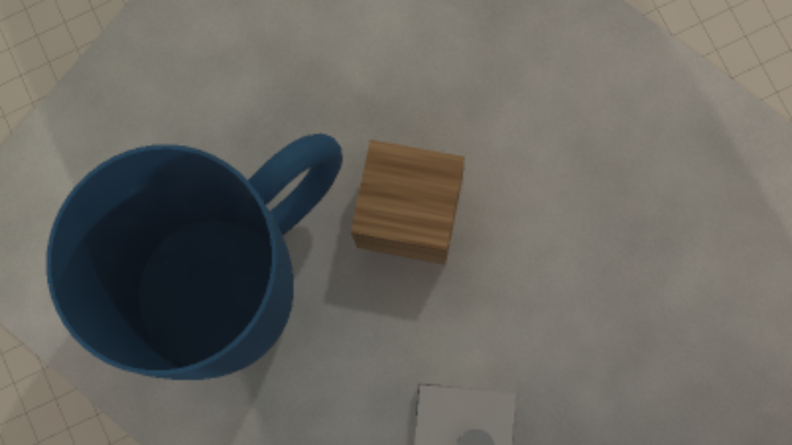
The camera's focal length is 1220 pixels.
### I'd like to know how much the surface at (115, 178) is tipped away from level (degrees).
89°

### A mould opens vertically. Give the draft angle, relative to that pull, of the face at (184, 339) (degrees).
90°

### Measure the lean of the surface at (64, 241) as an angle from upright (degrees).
1°

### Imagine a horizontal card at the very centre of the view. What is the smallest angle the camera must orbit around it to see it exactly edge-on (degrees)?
79°

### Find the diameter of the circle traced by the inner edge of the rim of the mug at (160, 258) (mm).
68 millimeters

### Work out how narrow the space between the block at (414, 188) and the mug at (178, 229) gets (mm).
8 millimeters

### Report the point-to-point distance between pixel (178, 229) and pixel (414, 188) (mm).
96 millimeters

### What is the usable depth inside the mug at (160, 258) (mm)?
89 millimeters

